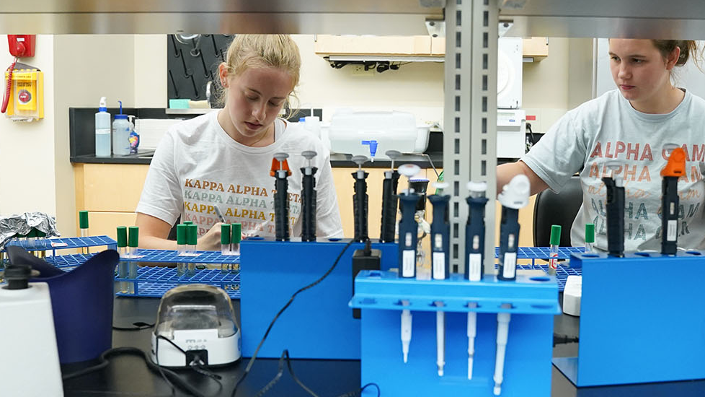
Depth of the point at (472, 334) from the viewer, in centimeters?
Roughly 108.9cm.
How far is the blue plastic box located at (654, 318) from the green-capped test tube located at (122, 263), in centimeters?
94.9cm or so.
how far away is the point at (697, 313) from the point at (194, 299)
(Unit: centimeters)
Straight line: 70.1cm.
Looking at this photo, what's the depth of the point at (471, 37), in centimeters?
Depth: 109.7cm.
